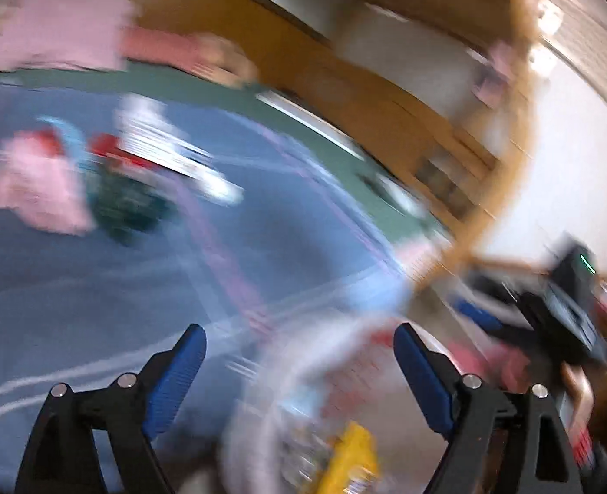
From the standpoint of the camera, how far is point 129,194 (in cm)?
21.7

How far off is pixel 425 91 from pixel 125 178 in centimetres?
160.2

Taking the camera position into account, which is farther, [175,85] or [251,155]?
[175,85]

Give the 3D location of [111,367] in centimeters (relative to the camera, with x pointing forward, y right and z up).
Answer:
(14.0, -13.8, -8.5)

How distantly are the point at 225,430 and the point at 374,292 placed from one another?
1.068 feet

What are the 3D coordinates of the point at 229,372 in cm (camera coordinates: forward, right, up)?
(20.3, -6.3, -10.6)

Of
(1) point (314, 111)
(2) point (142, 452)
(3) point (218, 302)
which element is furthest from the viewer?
(1) point (314, 111)

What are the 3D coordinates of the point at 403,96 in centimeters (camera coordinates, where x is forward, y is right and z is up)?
(128.3, 57.6, 86.4)

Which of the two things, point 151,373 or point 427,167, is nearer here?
point 151,373

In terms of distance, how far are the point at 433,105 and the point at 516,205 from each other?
2.366 ft

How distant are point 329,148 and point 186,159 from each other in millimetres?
791

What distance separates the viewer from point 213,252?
0.284 meters

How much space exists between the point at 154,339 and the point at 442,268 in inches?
36.35

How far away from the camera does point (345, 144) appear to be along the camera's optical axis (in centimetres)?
126.9

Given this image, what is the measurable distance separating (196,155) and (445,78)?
152.1cm

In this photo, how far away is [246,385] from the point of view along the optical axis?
0.676ft

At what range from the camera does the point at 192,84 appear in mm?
753

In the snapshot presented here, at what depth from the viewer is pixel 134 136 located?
273 mm

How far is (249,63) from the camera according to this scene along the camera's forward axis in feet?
3.469

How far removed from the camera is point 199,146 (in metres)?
0.443

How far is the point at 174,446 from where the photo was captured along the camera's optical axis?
5.35 inches

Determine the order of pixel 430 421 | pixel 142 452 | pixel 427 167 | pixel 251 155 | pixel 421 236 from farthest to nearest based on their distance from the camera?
pixel 427 167 > pixel 421 236 > pixel 251 155 > pixel 430 421 > pixel 142 452
